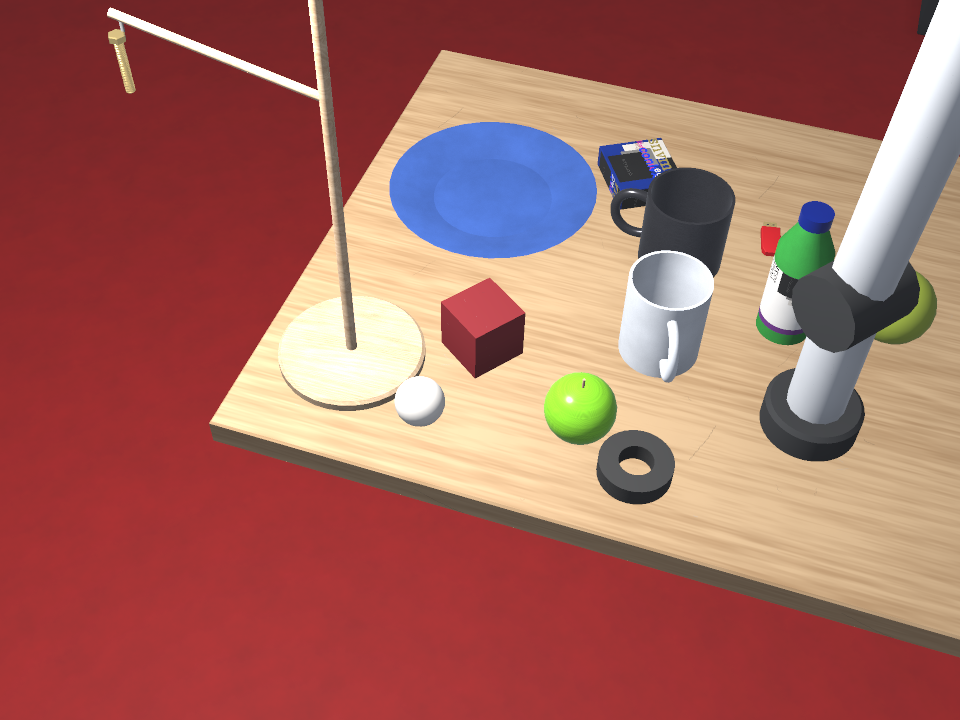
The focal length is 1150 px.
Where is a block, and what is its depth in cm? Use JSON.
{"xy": [482, 327], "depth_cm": 106.9}
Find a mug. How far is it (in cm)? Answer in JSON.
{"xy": [663, 327], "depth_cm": 105.5}
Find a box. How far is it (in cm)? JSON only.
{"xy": [633, 166], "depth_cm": 127.3}
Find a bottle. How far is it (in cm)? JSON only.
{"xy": [792, 265], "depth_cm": 106.3}
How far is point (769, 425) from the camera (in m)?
1.05
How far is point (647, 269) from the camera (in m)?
1.10
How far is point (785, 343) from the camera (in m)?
1.14
